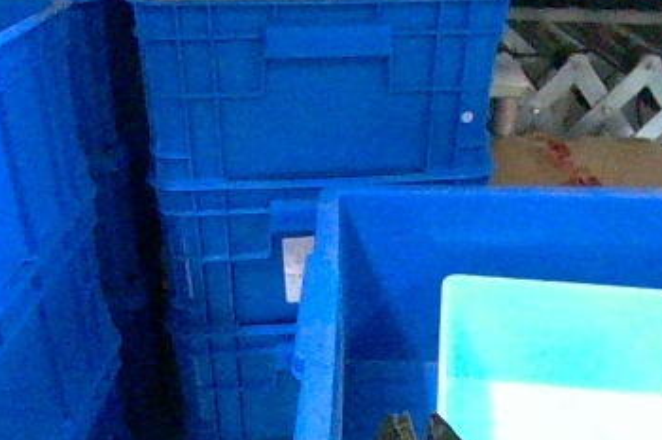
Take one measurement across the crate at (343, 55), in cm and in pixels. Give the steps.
True size ~ 29.9 cm
Opposite edges: (142, 62), (494, 51)
Size in the image = sqrt((494 - 142)**2 + (62 - 51)**2) = 352 px
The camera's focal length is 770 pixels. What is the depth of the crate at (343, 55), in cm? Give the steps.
Depth = focal length * true size / size in the image = 770 * 29.9 / 352 = 65.4 cm
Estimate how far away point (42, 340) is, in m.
0.575
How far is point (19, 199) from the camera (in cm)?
53.0
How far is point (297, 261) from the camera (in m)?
0.727
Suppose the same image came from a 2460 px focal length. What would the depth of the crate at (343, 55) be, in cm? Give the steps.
Depth = focal length * true size / size in the image = 2460 * 29.9 / 352 = 209.0 cm
